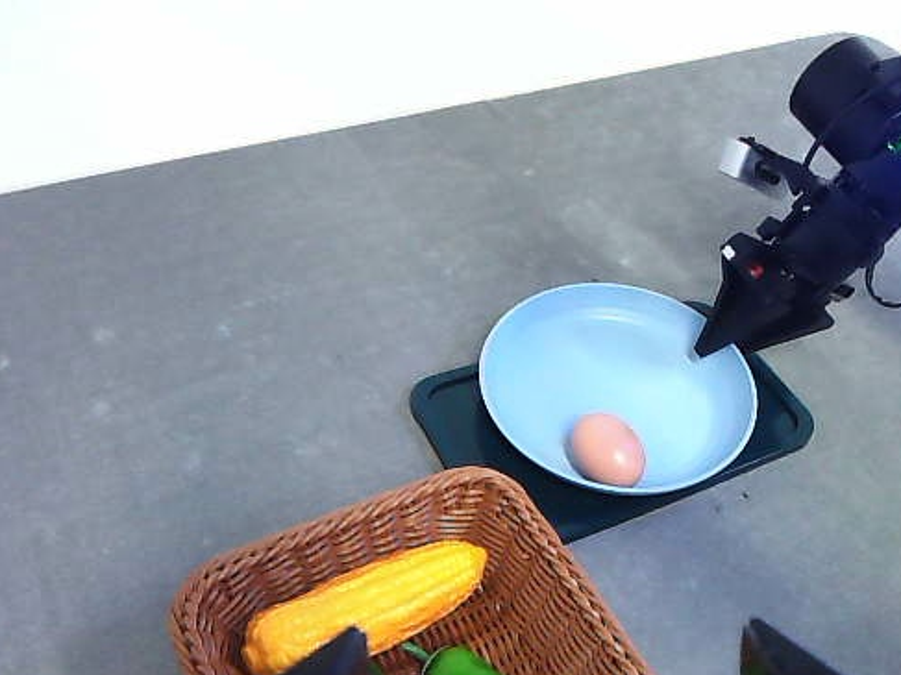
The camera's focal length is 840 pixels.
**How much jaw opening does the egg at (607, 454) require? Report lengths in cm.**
5.1 centimetres

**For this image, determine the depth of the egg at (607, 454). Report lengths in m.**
0.550 metres

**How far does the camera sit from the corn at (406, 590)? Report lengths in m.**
0.450 metres

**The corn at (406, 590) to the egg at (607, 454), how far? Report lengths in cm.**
16.7 centimetres

